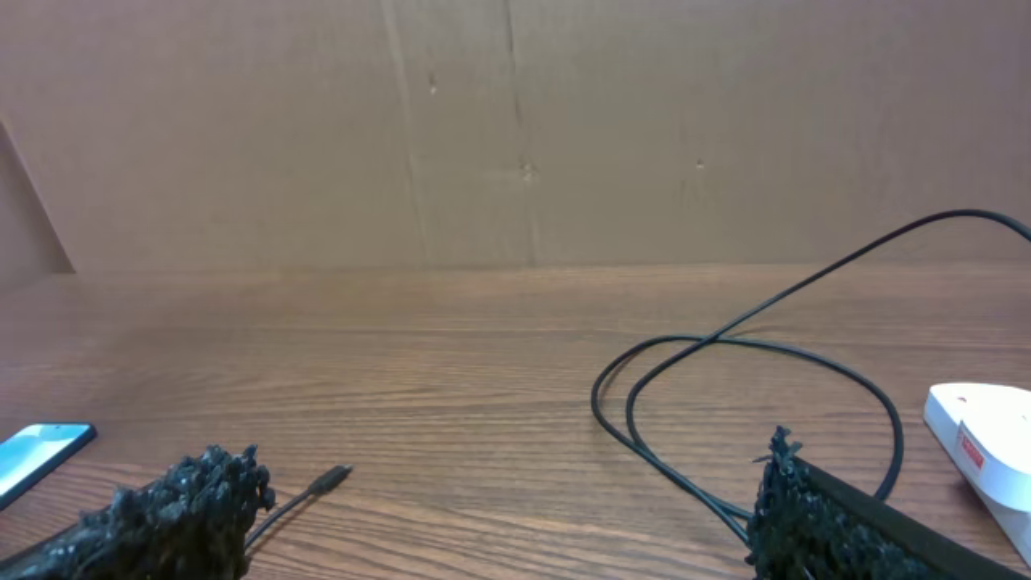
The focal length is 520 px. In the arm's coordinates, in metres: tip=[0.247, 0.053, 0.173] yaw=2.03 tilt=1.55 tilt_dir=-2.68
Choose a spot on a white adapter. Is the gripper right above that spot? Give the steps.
White adapter: at (957, 410)
Going straight down, the gripper lands: below the picture
Gap right in the picture ≈ 0.249 m
Gap up in the picture ≈ 0.179 m
Picture right, in the arm's axes = (cos(yaw), sin(yaw)) = (cos(2.03), sin(2.03)) = (-0.443, 0.896)
Picture up, in the arm's axes = (-sin(yaw), cos(yaw)) = (-0.896, -0.443)
Move = gap right * picture right + gap up * picture up = 0.249 * (-0.443, 0.896) + 0.179 * (-0.896, -0.443) = (-0.271, 0.144) m
Target = tip + move = (0.247, 0.053) + (-0.271, 0.144) = (-0.024, 0.197) m
Distance to move = sqrt((-0.271)^2 + 0.144^2) = 0.307 m
Lined up (within 0.02 m)? 0.307 >= 0.02, so no
